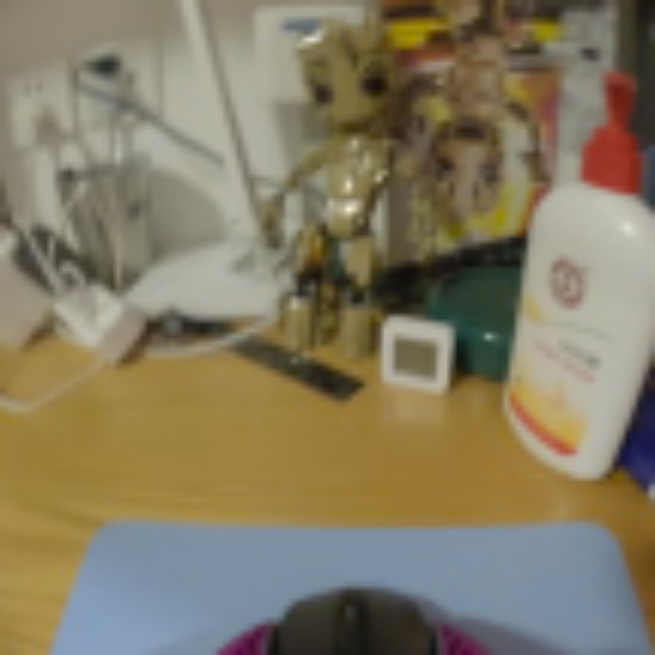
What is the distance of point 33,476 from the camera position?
28.4 centimetres

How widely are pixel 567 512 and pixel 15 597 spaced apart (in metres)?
0.285

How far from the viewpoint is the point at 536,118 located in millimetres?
384

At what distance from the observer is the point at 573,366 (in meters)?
0.230

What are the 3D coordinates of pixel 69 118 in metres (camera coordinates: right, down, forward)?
(-0.260, -0.227, 0.467)

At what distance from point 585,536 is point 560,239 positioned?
0.141 meters

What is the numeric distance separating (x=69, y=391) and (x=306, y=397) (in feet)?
0.590

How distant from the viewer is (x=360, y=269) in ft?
1.178

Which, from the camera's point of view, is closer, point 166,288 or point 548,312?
point 548,312

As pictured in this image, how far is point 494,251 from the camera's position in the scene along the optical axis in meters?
0.440

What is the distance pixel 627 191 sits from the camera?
0.636 ft

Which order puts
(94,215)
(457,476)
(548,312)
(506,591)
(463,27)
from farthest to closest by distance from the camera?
(94,215)
(463,27)
(457,476)
(548,312)
(506,591)

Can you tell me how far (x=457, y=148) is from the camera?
1.332ft

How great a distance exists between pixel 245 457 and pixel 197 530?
0.056 meters

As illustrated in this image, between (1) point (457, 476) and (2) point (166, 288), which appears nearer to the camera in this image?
(1) point (457, 476)

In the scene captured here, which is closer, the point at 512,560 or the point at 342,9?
the point at 512,560

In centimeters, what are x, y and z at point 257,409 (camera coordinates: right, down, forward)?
(-4.3, 5.0, 32.5)

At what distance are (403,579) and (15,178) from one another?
1.844ft

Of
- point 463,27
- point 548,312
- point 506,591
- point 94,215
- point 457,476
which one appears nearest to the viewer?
point 506,591

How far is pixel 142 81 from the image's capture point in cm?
45.3

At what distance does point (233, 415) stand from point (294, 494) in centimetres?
8.0

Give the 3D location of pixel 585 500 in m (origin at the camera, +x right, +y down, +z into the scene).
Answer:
(0.134, 0.085, 0.241)

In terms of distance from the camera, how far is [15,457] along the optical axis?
0.983ft
